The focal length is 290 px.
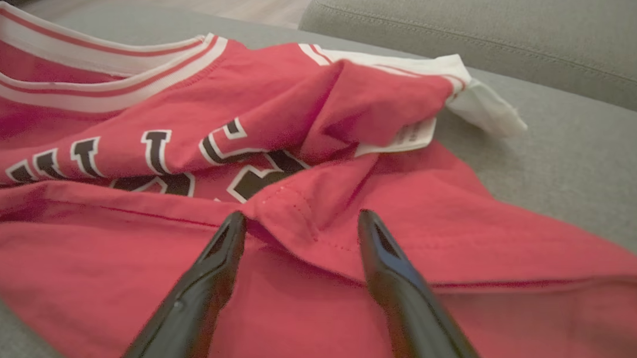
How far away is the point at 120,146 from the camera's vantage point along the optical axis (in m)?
0.12

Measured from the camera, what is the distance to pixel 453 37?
397 millimetres

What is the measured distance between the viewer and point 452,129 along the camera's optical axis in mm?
188

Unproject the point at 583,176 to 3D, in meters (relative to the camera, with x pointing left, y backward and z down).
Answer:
(-0.143, -0.163, -0.001)

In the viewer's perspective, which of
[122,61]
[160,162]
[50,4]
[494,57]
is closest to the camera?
[160,162]

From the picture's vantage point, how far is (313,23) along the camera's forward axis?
18.27 inches

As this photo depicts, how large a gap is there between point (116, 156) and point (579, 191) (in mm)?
227

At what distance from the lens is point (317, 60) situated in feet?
0.63

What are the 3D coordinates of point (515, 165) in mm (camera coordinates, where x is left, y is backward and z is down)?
(-110, -169, -8)

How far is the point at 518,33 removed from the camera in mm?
375

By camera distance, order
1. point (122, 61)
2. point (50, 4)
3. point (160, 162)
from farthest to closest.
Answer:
point (50, 4)
point (122, 61)
point (160, 162)

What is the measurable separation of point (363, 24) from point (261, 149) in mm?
392

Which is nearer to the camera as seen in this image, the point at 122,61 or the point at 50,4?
the point at 122,61

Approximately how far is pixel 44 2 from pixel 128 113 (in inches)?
78.74

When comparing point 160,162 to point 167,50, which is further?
point 167,50

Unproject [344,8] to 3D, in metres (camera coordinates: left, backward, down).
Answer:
(-0.042, -0.450, -0.267)

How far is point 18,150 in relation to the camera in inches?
4.75

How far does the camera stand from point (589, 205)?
151mm

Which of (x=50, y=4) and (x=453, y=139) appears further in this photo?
(x=50, y=4)

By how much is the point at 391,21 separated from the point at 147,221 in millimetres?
436

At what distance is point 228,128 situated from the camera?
12.5cm

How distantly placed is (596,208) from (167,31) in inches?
14.38

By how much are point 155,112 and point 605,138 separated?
269 mm
